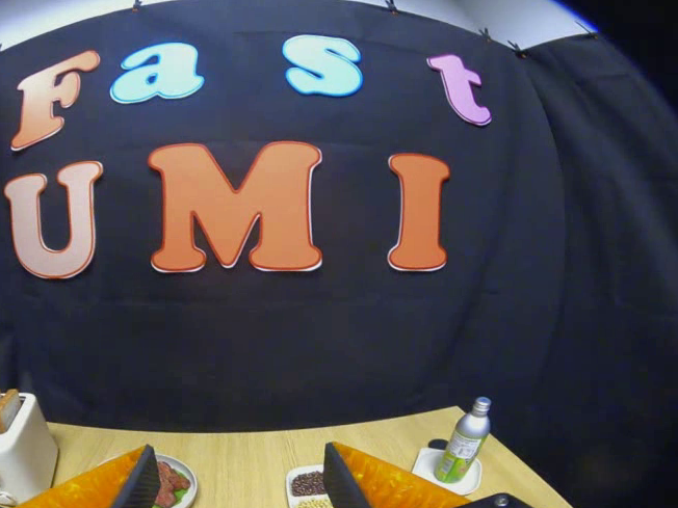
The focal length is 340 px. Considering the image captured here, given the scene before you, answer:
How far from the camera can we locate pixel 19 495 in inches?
7.72

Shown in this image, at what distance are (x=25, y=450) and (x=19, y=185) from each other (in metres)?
0.681

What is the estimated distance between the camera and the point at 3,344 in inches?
21.12

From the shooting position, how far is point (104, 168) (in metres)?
0.580

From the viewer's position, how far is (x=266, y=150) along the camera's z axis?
2.152ft

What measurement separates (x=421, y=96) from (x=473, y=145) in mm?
183

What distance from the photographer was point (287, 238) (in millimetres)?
680

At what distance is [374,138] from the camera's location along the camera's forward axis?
28.03 inches

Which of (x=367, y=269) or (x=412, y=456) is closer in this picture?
(x=412, y=456)

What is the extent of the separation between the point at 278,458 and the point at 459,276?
608 mm

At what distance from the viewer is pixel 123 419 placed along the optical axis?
623mm

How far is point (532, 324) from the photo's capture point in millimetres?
881

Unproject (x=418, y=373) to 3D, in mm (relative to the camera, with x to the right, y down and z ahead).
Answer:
(215, 326, 795)

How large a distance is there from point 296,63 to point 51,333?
93.9cm

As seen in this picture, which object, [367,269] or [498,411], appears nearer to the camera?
[367,269]

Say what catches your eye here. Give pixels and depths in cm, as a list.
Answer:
- black cloth wall [232,340]: 67.0 cm

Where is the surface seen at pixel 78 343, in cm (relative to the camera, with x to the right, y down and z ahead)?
(-59.4, 22.2, 59.1)

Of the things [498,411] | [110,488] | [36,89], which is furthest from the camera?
[498,411]
